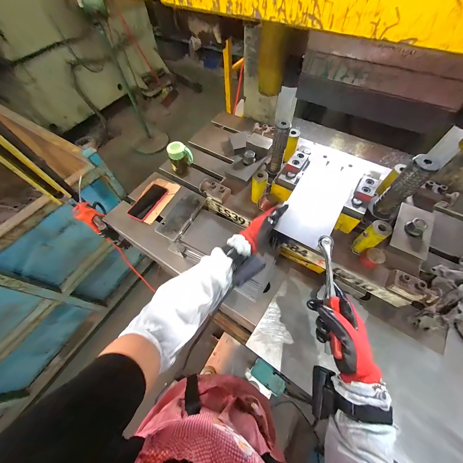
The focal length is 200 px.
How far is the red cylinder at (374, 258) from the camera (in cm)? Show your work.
Edge pixels: (360, 258), (385, 258)
Actual span across the view ≈ 6.1 cm
Apparent span = 385 - 360 = 25 px
Distance from the camera = focal length * actual span / apparent span = 200 * 6.1 / 25 = 48.8 cm
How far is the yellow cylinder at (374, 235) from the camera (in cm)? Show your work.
Edge pixels: (353, 252), (388, 223)
Actual span across the view ≈ 10.8 cm
Apparent span = sqrt((388 - 353)^2 + (252 - 223)^2) = 45 px
Distance from the camera = focal length * actual span / apparent span = 200 * 10.8 / 45 = 48.0 cm
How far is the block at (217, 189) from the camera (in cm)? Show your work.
Edge pixels: (200, 184), (229, 196)
Actual span across the view ≈ 9.3 cm
Apparent span = sqrt((229 - 200)^2 + (196 - 184)^2) = 31 px
Distance from the camera = focal length * actual span / apparent span = 200 * 9.3 / 31 = 60.0 cm
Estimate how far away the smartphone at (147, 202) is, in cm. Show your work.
Edge pixels: (160, 185), (134, 217)
Actual span across the view ≈ 15.6 cm
Apparent span = sqrt((160 - 134)^2 + (217 - 185)^2) = 41 px
Distance from the camera = focal length * actual span / apparent span = 200 * 15.6 / 41 = 76.1 cm
